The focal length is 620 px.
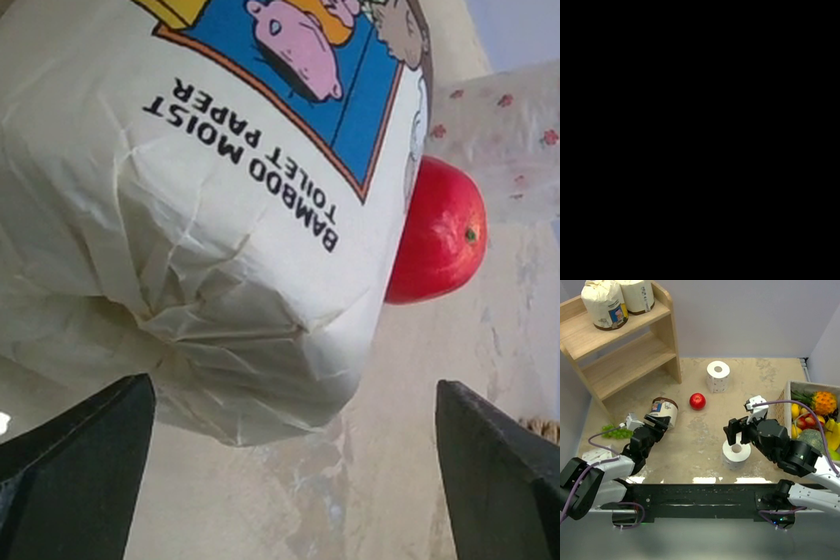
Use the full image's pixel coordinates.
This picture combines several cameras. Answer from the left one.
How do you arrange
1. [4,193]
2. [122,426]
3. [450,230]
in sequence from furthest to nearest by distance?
[450,230] → [122,426] → [4,193]

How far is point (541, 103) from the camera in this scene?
1.234 ft

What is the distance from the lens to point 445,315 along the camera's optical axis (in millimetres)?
459

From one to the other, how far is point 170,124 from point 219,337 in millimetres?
43

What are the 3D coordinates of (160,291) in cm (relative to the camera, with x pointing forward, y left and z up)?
(11.5, 2.2, -0.2)

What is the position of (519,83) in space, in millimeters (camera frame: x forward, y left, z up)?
(391, -155, 128)

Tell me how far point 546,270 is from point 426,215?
562 millimetres

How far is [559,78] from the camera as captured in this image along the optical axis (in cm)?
37.4

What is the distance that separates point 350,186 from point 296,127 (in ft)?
0.056

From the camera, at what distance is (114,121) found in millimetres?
98

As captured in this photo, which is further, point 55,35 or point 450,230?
point 450,230

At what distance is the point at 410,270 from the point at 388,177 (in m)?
0.158

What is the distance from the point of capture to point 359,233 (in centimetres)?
12.6

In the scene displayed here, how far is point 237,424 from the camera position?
16.2cm

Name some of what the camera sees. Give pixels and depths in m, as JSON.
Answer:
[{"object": "wrapped roll", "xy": [158, 182], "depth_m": 0.098}]

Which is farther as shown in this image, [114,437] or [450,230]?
[450,230]

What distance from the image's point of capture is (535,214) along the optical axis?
41.0cm

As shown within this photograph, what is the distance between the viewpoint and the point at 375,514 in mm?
349
